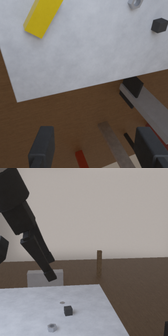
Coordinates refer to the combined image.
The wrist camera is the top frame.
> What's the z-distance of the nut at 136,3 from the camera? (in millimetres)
411 millimetres
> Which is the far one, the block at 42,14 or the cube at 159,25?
the cube
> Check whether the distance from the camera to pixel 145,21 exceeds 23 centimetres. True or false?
true
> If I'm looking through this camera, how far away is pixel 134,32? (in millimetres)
479 millimetres
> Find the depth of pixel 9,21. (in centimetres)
32.4 centimetres
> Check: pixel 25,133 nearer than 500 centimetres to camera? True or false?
true
